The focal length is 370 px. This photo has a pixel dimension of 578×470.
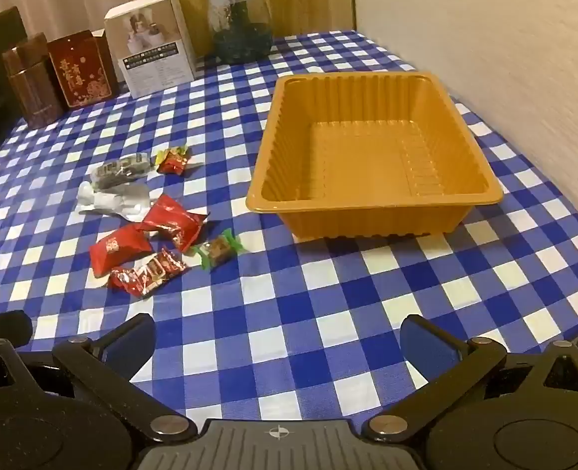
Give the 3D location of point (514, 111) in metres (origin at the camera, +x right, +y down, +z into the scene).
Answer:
(0.291, -0.157, 0.396)

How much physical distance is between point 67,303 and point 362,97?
0.44 metres

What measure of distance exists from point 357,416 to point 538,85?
0.40 m

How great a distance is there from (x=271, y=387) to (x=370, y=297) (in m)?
0.11

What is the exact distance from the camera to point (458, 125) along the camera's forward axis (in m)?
0.35

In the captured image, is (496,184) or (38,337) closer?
(496,184)

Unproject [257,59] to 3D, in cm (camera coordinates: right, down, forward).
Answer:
(-6.2, -35.7, 70.1)

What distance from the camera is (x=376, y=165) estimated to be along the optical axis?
42.0 cm

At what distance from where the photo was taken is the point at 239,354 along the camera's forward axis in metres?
0.28

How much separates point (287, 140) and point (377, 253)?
16.4 cm

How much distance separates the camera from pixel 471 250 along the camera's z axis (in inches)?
12.46

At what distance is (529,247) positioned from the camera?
30.7 cm

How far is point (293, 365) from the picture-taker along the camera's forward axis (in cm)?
26.4

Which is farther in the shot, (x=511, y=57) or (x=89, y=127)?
(x=89, y=127)

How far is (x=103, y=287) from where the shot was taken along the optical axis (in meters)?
0.34

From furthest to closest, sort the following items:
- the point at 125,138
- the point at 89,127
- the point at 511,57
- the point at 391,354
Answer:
the point at 89,127
the point at 125,138
the point at 511,57
the point at 391,354

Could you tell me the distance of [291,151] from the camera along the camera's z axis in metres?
0.41

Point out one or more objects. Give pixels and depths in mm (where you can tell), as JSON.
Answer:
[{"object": "dark clear packet", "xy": [120, 172]}, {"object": "silver pouch", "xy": [112, 197], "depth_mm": 409}, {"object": "green-ended candy", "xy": [220, 252], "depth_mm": 337}, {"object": "empty orange plastic tray", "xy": [270, 162], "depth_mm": 340}]
